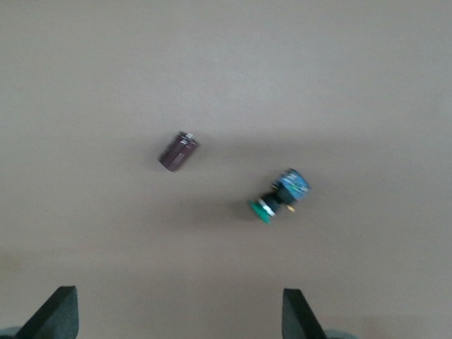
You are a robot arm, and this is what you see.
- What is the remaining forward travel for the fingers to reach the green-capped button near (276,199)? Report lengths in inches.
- The green-capped button near (276,199): 12.2 in.
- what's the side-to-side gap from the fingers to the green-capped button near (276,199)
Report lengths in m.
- 0.109 m right to line up with the green-capped button near (276,199).
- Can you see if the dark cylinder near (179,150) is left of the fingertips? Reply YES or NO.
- YES
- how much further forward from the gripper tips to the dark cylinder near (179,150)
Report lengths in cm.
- 31.5 cm ahead.
